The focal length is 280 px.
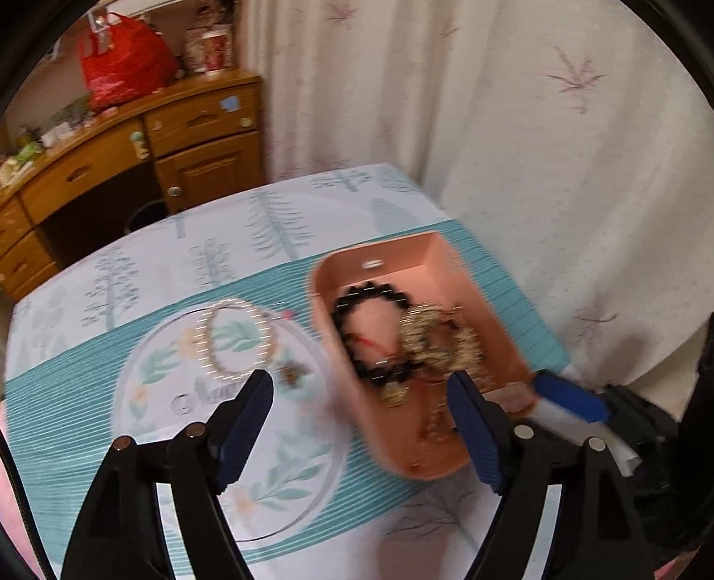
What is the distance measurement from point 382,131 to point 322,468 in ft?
1.647

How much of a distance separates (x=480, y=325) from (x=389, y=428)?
0.375ft

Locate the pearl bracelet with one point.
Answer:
[235, 341]

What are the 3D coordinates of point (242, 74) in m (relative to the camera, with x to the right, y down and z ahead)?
(-0.351, -0.674, 0.618)

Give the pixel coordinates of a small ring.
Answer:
[181,405]

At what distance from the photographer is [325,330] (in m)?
0.197

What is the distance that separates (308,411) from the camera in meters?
0.191

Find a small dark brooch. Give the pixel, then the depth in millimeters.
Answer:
(292, 373), 207 millimeters

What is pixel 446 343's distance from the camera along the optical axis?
21.4 centimetres

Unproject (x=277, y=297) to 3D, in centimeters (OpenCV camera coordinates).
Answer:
(-7.3, 0.6, 24.7)

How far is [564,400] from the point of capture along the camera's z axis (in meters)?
0.125

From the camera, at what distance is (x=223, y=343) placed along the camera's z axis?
8.36 inches

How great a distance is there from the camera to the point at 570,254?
0.797 ft

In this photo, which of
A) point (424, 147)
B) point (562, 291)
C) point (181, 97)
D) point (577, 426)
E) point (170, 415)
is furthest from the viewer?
point (181, 97)

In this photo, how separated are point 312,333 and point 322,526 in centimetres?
15.5

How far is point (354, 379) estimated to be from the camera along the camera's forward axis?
6.46 inches

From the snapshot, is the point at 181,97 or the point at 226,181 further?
the point at 226,181

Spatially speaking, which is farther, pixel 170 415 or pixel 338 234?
pixel 338 234

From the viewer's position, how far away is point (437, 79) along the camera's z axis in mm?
312

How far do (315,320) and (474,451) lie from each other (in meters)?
0.181
